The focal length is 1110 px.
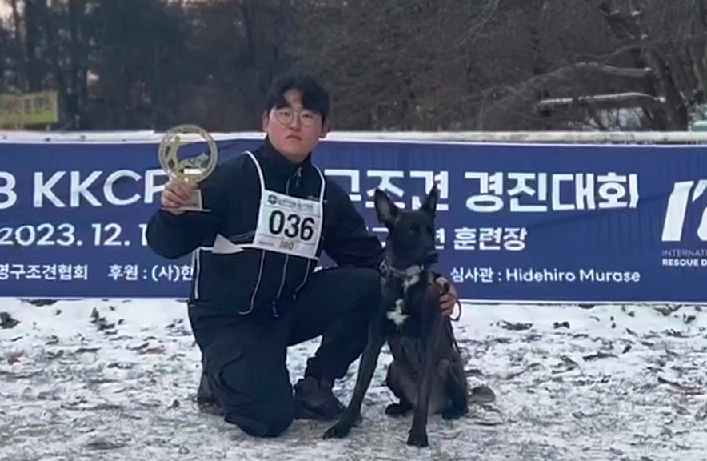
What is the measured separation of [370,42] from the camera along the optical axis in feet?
74.9

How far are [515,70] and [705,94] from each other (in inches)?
134

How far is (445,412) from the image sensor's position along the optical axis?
527cm

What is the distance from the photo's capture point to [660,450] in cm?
479

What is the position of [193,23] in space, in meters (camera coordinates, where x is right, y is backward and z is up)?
(-5.45, -37.77, 7.06)

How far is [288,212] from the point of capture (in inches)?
199

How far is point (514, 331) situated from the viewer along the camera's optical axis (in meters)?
7.60

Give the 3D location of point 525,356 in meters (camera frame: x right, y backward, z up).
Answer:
(1.04, -6.75, -0.76)

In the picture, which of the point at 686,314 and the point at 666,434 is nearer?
the point at 666,434

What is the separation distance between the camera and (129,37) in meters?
38.2

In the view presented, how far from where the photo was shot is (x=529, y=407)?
5.54 metres

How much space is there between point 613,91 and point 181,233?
57.7 feet

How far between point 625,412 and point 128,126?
115ft

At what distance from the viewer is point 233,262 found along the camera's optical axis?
5008 millimetres

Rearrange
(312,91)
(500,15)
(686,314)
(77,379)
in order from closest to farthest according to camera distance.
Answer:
(312,91) < (77,379) < (686,314) < (500,15)

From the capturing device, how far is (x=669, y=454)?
4731 millimetres

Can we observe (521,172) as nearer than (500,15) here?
Yes

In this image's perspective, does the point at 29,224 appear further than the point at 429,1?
No

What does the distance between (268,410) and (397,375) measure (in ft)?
2.18

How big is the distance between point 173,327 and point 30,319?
1074 mm

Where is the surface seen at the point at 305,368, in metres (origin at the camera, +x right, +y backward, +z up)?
(-0.24, -5.59, -0.69)

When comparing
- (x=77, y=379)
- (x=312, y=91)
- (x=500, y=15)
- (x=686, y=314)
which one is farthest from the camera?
(x=500, y=15)

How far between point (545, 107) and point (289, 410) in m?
16.2
